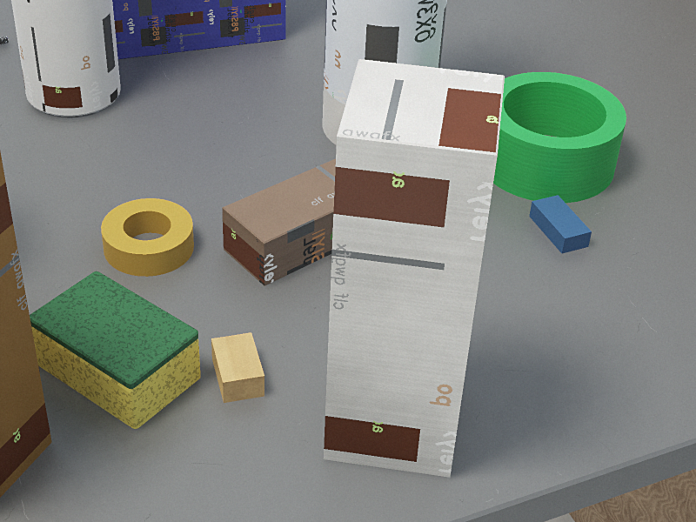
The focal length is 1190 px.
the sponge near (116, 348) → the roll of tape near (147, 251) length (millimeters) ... 114
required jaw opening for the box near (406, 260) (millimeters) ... 72
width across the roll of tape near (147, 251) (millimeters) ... 59
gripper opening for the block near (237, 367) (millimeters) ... 27
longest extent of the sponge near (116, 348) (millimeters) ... 96
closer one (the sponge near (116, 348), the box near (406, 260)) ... box
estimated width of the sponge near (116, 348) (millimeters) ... 67
